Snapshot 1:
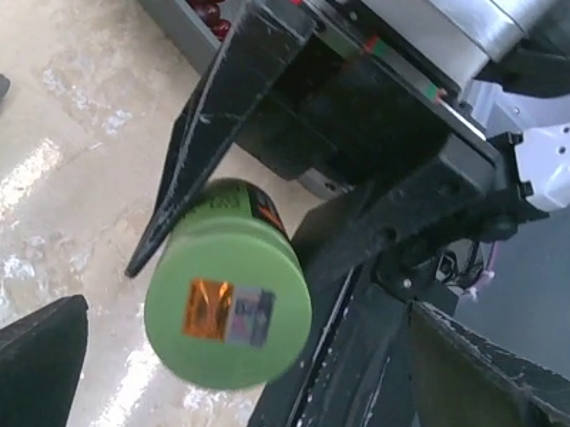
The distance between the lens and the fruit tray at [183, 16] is 45.7 cm.
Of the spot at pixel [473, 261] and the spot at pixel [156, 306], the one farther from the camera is the spot at pixel [473, 261].
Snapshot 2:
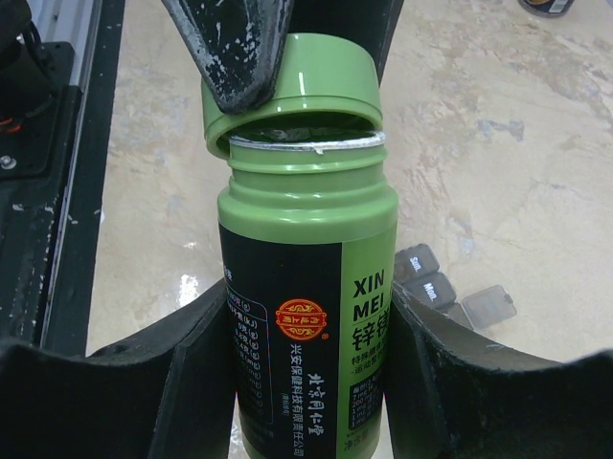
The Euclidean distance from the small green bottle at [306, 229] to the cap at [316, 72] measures 3.5 cm.
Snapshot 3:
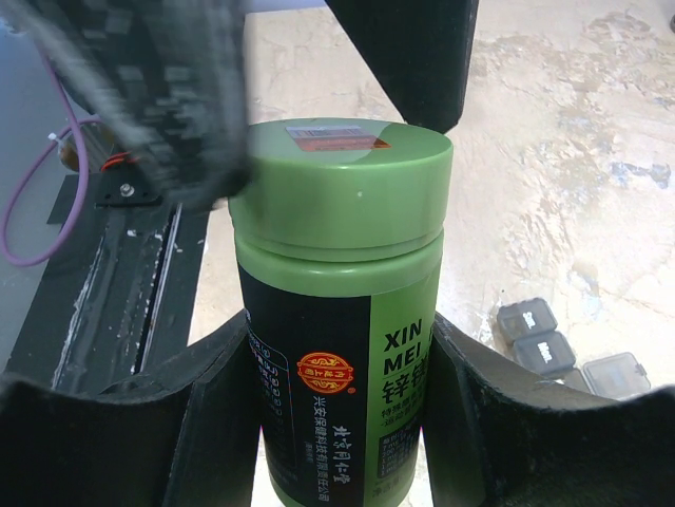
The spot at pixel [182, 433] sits 6.6 cm from the camera.
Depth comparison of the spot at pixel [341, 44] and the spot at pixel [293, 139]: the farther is the spot at pixel [341, 44].
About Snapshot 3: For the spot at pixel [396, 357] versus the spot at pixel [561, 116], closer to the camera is the spot at pixel [396, 357].
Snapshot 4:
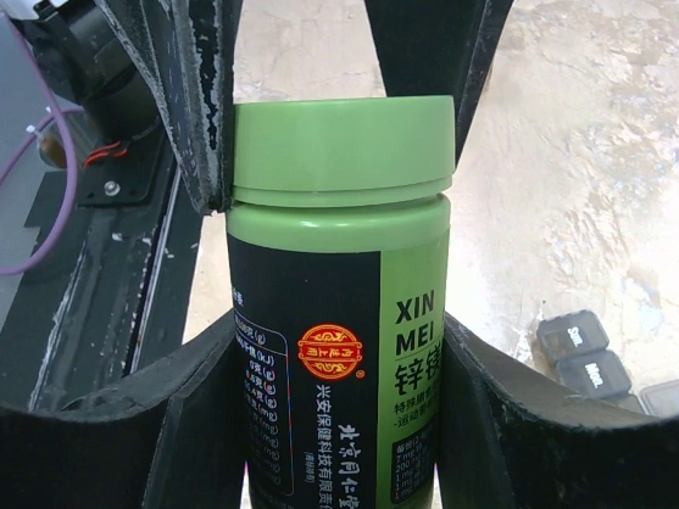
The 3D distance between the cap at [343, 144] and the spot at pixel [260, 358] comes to 4.7 cm.
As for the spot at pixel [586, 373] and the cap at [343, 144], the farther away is the spot at pixel [586, 373].
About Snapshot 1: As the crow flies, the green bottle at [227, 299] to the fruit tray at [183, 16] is 35.7 cm.
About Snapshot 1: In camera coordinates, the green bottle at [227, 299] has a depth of 16.1 cm.
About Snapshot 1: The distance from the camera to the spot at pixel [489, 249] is 65.5 cm.
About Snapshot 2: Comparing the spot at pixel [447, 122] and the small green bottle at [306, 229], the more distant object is the spot at pixel [447, 122].
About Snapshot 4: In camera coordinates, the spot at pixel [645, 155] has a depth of 40.5 cm.
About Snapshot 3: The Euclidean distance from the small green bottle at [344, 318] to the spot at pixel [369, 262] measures 1.3 cm.
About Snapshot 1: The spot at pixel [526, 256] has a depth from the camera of 69.5 cm.
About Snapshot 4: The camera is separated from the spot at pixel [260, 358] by 9.8 cm.
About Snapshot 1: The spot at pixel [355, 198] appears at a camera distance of 21.9 cm.
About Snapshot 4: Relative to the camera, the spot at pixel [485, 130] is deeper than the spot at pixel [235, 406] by 32.8 cm.
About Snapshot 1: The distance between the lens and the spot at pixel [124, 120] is 46.1 cm.
